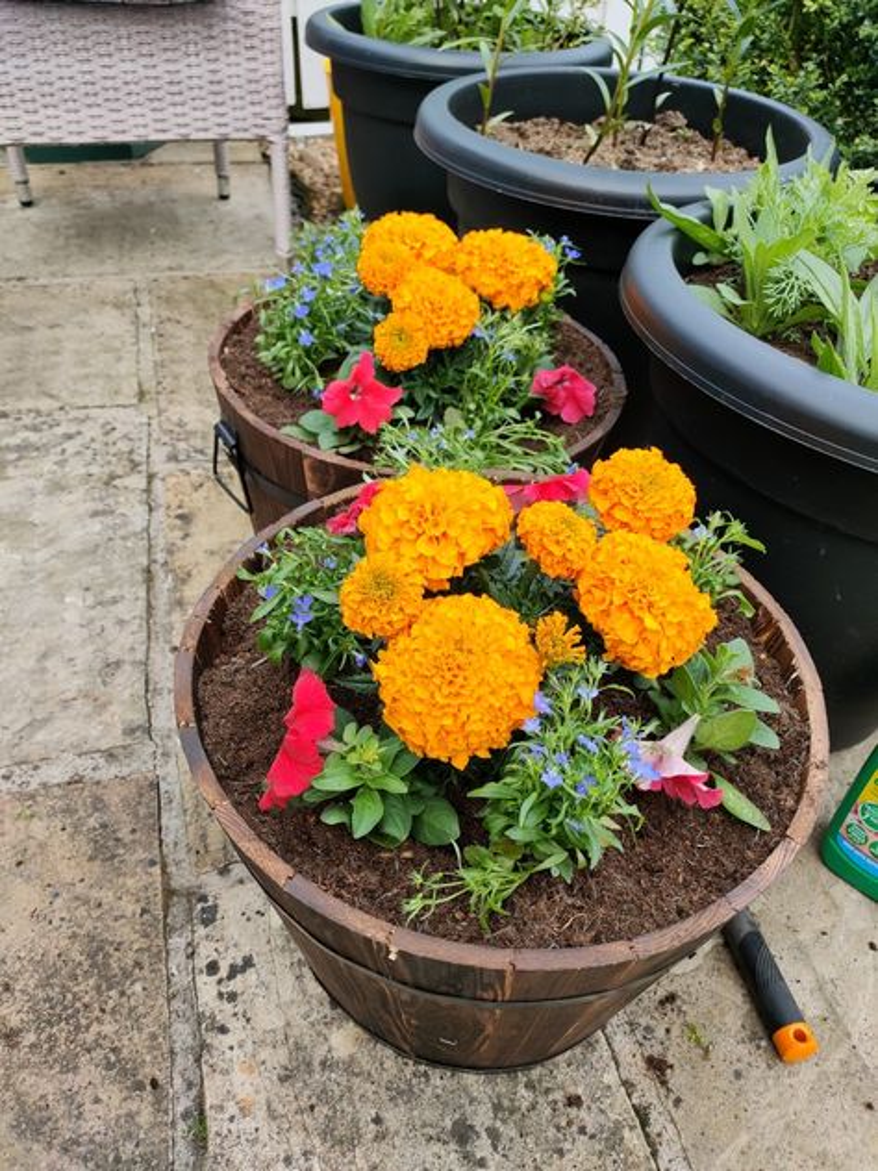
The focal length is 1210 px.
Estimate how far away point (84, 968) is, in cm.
97.7
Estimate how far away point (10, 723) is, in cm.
116.0
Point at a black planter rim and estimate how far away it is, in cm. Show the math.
Position in the image: (571, 175)
Opposite edges: (415, 141), (830, 152)
Apparent span = √((830 − 415)² + (152 − 141)²) = 415 px
Physical span ≈ 42.0 cm
Distance = focal length × physical span ÷ apparent span = 1210 × 42.0 ÷ 415 = 122.5 cm
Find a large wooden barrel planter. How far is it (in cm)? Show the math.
Position in the image: (476, 975)
Opposite edges: (238, 853), (715, 931)
Apparent span = √((715 − 238)² + (931 − 853)²) = 483 px
Physical span ≈ 30.1 cm
Distance = focal length × physical span ÷ apparent span = 1210 × 30.1 ÷ 483 = 75.4 cm
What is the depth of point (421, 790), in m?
0.789
